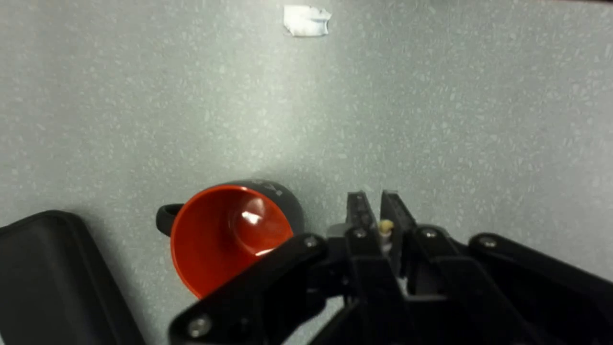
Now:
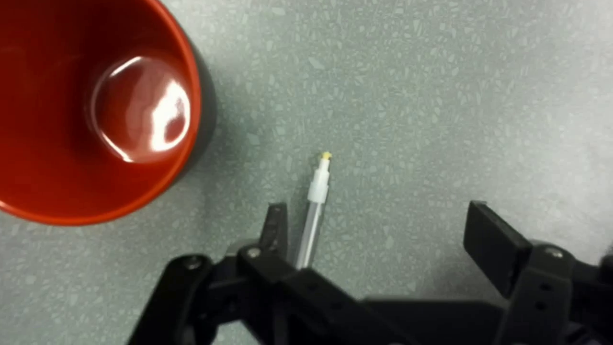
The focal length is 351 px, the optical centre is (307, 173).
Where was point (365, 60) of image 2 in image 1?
[402, 184]
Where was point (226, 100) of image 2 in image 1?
[310, 212]
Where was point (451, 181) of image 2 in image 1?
hidden
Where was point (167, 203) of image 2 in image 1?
hidden
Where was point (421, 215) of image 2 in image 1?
hidden
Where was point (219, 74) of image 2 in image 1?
[305, 196]
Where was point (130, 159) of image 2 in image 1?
[253, 251]
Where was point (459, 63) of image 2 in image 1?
[475, 183]
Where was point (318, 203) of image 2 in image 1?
hidden
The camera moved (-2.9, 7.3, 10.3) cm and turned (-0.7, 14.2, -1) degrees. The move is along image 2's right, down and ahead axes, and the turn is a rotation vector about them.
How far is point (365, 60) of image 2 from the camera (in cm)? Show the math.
In image 1: (402, 184)
Lens distortion: small
Without the rotation = (402, 184) rotated by (0.7, -14.2, 1) degrees = (313, 180)
Shift in y = 180 − 60 = 120 px
Pixels from centre = 180 − 173 = 7 px
Depth = (focal length × move down − pixels from centre × move ahead) ÷ shift = (351 × 7.3 − 7 × 10.3) ÷ 120 = (2562.3 − 72.1) ÷ 120 = 2490.2 ÷ 120 = 20.8 cm
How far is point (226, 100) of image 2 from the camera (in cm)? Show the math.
In image 1: (310, 212)
Lens distortion: small
Without the rotation = (310, 212) rotated by (0.7, -14.2, 1) degrees = (221, 208)
Shift in y = 208 − 100 = 108 px
Pixels from centre = 208 − 173 = 35 px
Depth = (focal length × move down − pixels from centre × move ahead) ÷ shift = (351 × 7.3 − 35 × 10.3) ÷ 108 = (2562.3 − 360.5) ÷ 108 = 2201.8 ÷ 108 = 20.4 cm
